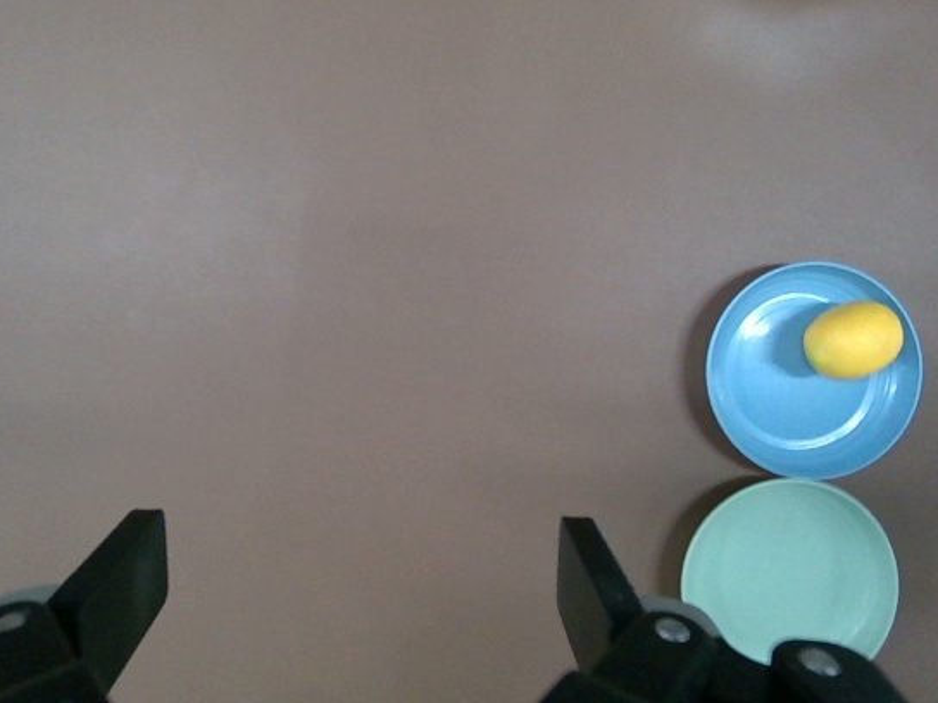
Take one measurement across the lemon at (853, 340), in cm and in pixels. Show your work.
Actual span: about 5.7 cm
Edges: (842, 306), (865, 375)
Span in the image = sqrt((865 - 842)^2 + (375 - 306)^2) = 73 px
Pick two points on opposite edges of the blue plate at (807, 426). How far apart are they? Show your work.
Actual span: about 19.4 cm
Edges: (813, 262), (813, 478)
Span in the image = 478 - 262 = 216 px
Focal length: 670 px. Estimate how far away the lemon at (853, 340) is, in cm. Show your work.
Distance = focal length * actual span / span in the image = 670 * 5.7 / 73 = 52.3 cm
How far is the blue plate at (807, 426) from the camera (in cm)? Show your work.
Distance = focal length * actual span / span in the image = 670 * 19.4 / 216 = 60.2 cm
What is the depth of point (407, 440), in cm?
61.5
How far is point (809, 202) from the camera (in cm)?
61.9
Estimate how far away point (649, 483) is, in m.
0.617
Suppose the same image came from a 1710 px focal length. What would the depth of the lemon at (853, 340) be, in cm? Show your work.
Distance = focal length * actual span / span in the image = 1710 * 5.7 / 73 = 133.5 cm
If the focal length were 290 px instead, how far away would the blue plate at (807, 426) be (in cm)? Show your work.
Distance = focal length * actual span / span in the image = 290 * 19.4 / 216 = 26.0 cm
